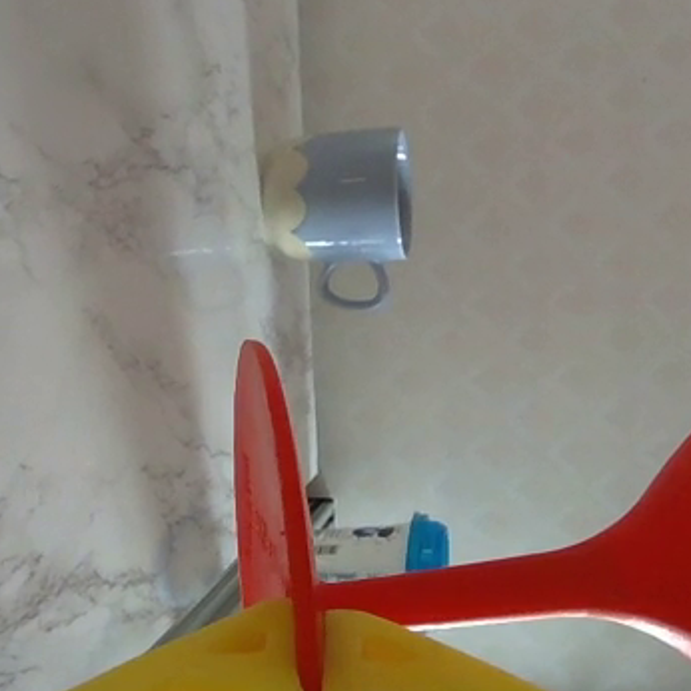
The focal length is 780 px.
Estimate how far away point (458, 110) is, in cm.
67.1
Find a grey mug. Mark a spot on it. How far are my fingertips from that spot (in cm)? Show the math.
Where the fingertips would meet: pixel (318, 650), depth: about 9.5 cm
Grey mug: pixel (338, 188), depth: about 51.5 cm
Forward = object depth - fingertip depth = 51.5 - 9.5 = 42.0 cm
Right of the fingertips: about 1.7 cm
Down from the fingertips: about -17.3 cm
Straight-line distance = sqrt(forward^2 + right^2 + down^2) = sqrt(42.0^2 + 1.7^2 + (-17.3)^2) = 45.5 cm
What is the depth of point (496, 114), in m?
0.664
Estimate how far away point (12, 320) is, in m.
0.265
